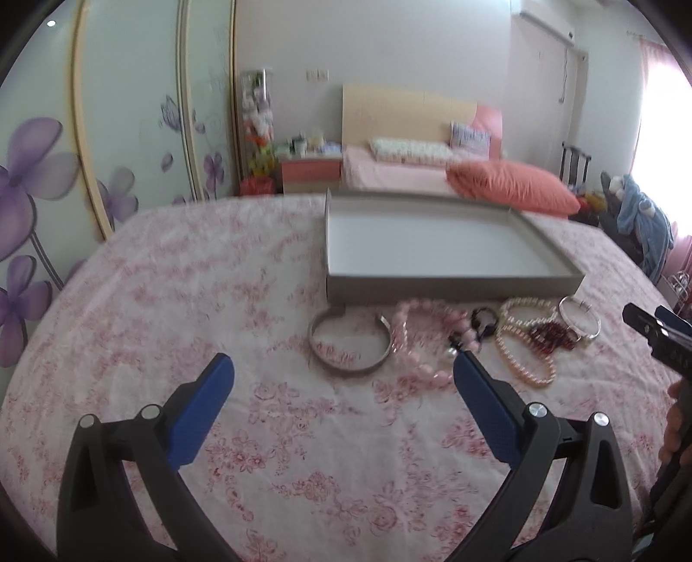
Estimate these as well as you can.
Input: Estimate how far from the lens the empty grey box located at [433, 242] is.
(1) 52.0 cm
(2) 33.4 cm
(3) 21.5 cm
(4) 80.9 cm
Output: (2) 33.4 cm
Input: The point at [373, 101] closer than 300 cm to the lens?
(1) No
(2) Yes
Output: (2) Yes
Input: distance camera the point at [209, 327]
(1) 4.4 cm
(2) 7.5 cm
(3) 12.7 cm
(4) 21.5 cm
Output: (4) 21.5 cm
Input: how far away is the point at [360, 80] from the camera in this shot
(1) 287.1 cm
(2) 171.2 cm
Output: (2) 171.2 cm
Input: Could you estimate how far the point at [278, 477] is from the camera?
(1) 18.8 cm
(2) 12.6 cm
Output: (2) 12.6 cm
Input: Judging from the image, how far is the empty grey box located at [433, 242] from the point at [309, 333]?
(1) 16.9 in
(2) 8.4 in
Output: (2) 8.4 in
